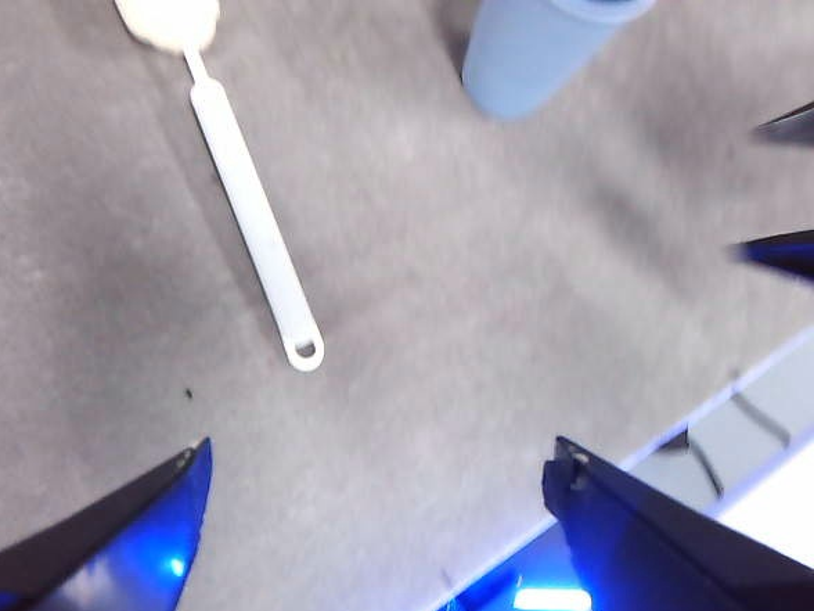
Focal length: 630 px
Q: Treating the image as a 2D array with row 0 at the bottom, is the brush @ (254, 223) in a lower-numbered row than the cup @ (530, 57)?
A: yes
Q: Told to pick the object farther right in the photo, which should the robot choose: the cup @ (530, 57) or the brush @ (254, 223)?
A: the cup
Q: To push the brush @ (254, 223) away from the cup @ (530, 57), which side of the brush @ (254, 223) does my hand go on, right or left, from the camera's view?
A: right
